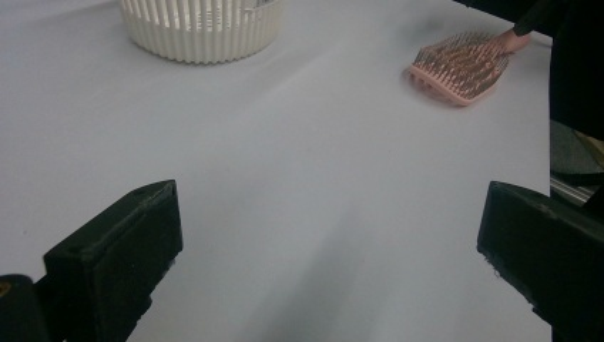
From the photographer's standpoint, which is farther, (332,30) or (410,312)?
(332,30)

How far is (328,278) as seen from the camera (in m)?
0.165

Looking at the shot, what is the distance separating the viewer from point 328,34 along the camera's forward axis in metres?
0.347

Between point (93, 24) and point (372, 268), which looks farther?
point (93, 24)

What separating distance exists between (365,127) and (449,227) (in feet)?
0.326

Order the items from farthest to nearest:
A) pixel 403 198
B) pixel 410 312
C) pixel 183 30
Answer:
pixel 183 30
pixel 403 198
pixel 410 312

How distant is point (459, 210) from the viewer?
0.699 feet

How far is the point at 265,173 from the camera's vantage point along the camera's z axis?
0.671 ft

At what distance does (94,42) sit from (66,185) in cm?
15.5

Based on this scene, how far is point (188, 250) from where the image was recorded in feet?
0.532

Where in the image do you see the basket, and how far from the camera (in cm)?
[200, 32], 23.8 cm

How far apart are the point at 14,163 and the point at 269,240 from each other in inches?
6.05

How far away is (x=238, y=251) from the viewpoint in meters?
0.166

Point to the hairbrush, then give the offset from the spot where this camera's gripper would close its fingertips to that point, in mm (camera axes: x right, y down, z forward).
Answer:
(462, 67), offset (153, -113, 198)

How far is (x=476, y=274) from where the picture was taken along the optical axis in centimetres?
18.3

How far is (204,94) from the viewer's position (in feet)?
0.799

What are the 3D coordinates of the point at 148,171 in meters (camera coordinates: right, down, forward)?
(-0.094, 0.000, 0.189)

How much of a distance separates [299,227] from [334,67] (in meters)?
0.184

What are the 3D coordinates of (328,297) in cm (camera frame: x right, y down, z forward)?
(1.3, 6.5, 15.9)
